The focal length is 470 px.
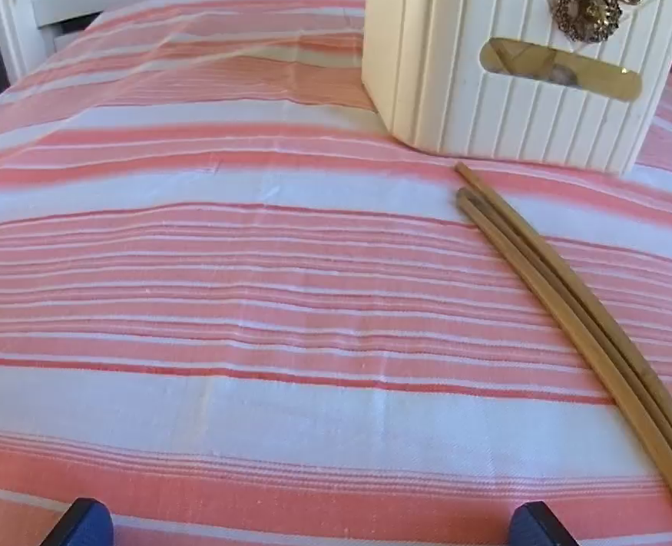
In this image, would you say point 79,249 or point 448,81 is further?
point 448,81

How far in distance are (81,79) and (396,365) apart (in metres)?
0.358

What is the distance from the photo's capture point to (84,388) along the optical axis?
12.3 centimetres

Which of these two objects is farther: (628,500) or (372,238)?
(372,238)

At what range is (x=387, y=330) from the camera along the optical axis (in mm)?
144

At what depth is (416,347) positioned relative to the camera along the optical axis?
140 mm

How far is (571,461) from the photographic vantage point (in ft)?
0.372

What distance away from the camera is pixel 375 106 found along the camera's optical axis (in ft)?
0.862

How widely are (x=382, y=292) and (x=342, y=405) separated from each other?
1.79 inches

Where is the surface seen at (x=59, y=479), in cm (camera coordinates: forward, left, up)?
(10.1, 7.4, -5.2)

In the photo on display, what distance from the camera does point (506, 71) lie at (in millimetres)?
200

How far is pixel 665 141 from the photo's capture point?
0.989ft

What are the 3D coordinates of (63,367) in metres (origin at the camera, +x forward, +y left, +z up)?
(0.128, 0.085, -0.026)

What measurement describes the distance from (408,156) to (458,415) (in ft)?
0.463

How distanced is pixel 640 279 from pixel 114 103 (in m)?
0.308

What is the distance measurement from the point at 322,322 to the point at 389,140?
0.128 m

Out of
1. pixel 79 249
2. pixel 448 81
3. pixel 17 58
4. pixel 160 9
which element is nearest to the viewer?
pixel 79 249

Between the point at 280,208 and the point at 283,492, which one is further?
the point at 280,208

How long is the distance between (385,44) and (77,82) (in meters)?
0.254

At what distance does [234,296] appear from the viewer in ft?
0.496

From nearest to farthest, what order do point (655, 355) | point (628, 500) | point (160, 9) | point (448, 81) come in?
point (628, 500)
point (655, 355)
point (448, 81)
point (160, 9)

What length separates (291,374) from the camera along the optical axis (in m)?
0.130

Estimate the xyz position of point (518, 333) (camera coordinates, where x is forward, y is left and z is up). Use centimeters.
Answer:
(14.7, -6.0, -1.8)
